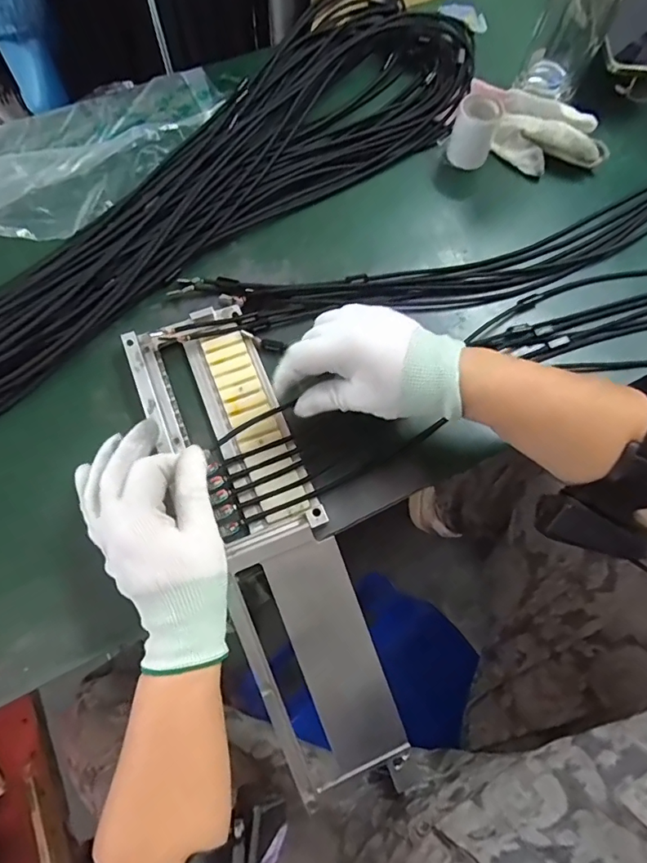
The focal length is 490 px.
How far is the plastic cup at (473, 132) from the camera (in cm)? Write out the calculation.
Endpoints: (485, 97), (460, 170)
Real span ≈ 7.5 cm
Span in the image = sqrt((485 - 460)^2 + (170 - 97)^2) = 77 px
Distance = focal length * real span / span in the image = 490 * 7.5 / 77 = 47.7 cm
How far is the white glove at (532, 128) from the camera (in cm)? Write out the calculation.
Endpoints: (470, 91), (596, 128)
Real span ≈ 13.3 cm
Span in the image = sqrt((596 - 470)^2 + (128 - 91)^2) = 131 px
Distance = focal length * real span / span in the image = 490 * 13.3 / 131 = 49.7 cm
